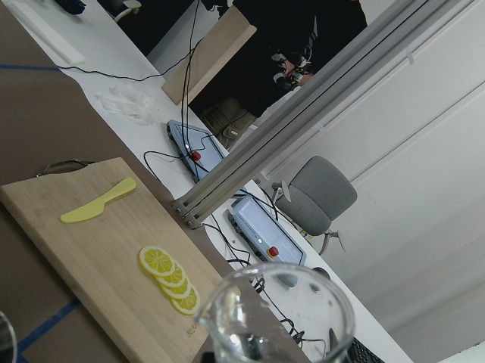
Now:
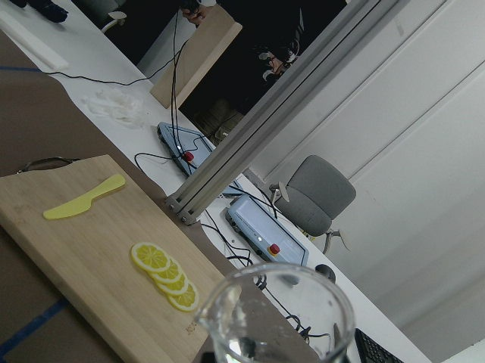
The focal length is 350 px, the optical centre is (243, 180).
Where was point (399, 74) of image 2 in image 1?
[409, 81]
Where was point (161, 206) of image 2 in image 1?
[168, 209]
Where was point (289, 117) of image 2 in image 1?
[296, 135]
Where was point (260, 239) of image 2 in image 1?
[260, 241]
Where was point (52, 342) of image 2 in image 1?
[65, 340]
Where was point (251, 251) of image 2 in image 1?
[250, 253]
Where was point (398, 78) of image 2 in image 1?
[408, 84]
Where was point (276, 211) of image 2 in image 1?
[278, 212]
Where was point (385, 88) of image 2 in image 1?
[394, 93]
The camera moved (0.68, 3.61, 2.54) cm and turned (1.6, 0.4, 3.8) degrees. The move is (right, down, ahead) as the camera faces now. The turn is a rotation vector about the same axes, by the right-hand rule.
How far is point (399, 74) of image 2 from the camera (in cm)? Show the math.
Same point in image 1: (409, 81)
Lens distortion: small
With the camera's turn undone = (409, 81) rotated by (-1.6, -0.4, -3.8) degrees = (398, 81)
Shift in y = 81 - 74 = 7 px, too small to triangulate
Depth ≈ 221.5 cm
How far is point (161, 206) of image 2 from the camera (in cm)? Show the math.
Same point in image 1: (168, 209)
Lens distortion: small
With the camera's turn undone = (168, 209) rotated by (-1.6, -0.4, -3.8) degrees = (168, 224)
Shift in y = 224 - 206 = 18 px
Pixels from centre = 224 - 180 = 44 px
Depth = (focal length × move down - pixels from centre × move ahead) / shift = (350 × 3.61 - 44 × 2.54) / 18 = (1263.5 - 111.76) / 18 = 1151.74 / 18 = 64.0 cm
